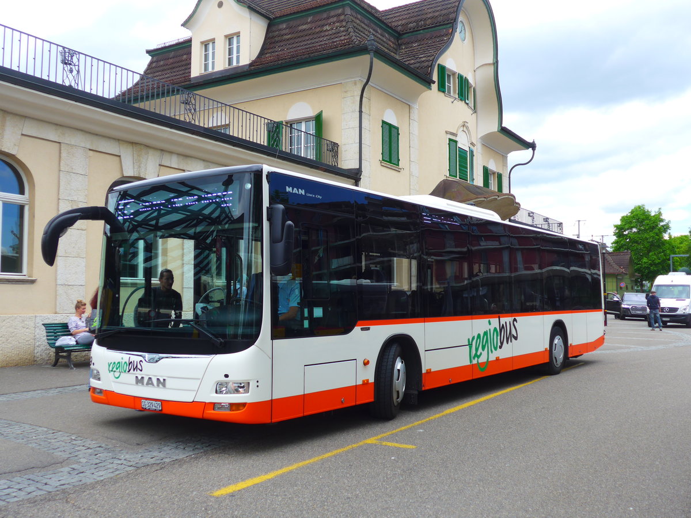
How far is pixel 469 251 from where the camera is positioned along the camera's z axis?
394 inches

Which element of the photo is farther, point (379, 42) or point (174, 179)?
point (379, 42)

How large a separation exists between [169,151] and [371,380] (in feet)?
30.9

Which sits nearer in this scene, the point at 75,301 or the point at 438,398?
the point at 438,398

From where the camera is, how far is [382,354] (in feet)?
26.1

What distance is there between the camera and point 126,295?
277 inches

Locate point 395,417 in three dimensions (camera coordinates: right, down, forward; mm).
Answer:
(603, 1920, 8203)

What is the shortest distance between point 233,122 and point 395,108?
6544 mm

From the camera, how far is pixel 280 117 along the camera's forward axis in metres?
22.3

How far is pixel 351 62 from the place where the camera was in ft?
67.4

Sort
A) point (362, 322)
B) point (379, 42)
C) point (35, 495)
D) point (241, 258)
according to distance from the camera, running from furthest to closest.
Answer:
point (379, 42)
point (362, 322)
point (241, 258)
point (35, 495)

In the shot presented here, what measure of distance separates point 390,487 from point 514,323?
6.51 m

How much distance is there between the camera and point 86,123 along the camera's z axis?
13.3m

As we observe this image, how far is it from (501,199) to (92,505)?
20.6m

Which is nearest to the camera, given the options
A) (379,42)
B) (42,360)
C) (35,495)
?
(35,495)

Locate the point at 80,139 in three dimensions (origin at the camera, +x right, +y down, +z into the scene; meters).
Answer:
(-5.20, -2.34, 13.28)

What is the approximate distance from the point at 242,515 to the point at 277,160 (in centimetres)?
1430

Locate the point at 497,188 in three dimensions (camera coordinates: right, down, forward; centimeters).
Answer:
(737, -342, 3291)

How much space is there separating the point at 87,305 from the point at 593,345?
10.7 m

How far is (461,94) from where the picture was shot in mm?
27938

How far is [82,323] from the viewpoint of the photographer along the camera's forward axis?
1232cm

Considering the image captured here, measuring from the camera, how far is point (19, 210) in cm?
1255

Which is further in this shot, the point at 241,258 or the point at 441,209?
the point at 441,209
